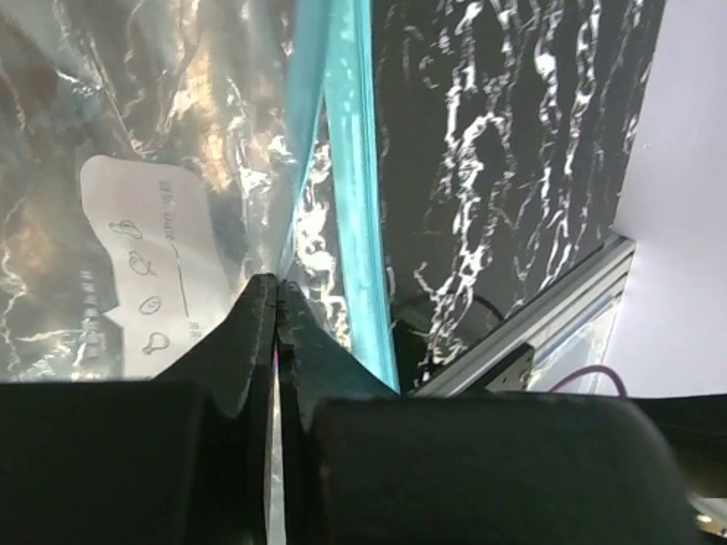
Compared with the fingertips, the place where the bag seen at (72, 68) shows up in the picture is higher.
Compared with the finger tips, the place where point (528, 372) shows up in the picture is lower.
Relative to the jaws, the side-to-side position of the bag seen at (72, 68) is 75 mm to the left.
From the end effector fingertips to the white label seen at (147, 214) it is 116 mm.
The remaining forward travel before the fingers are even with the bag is 91 mm.
